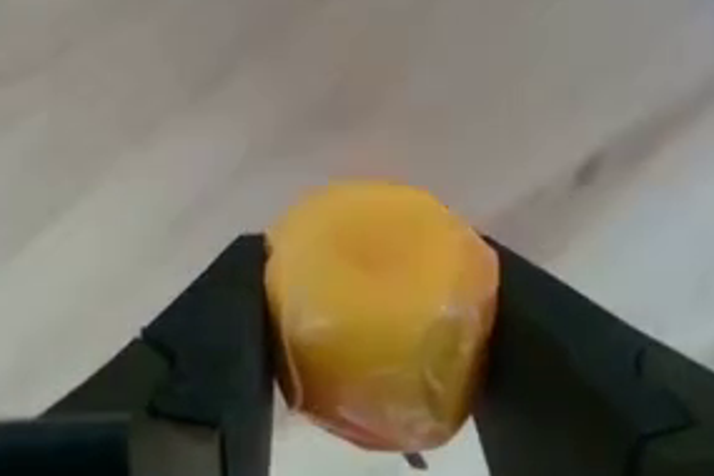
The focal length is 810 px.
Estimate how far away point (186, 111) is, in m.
0.13
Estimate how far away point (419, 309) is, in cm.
8.0
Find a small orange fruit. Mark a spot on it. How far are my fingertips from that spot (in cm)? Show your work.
Where the fingertips would meet: pixel (369, 265), depth ≈ 11.0 cm
Small orange fruit: pixel (379, 264), depth ≈ 8.3 cm
Ahead = object depth - fingertip depth = 8.3 - 11.0 = -2.7 cm
Right of the fingertips ≈ -0.1 cm
Down from the fingertips ≈ -0.5 cm
Distance = √(ahead² + right² + down²) = √((-2.7)² + (-0.1)² + (-0.5)²) = 2.7 cm
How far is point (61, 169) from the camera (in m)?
0.13
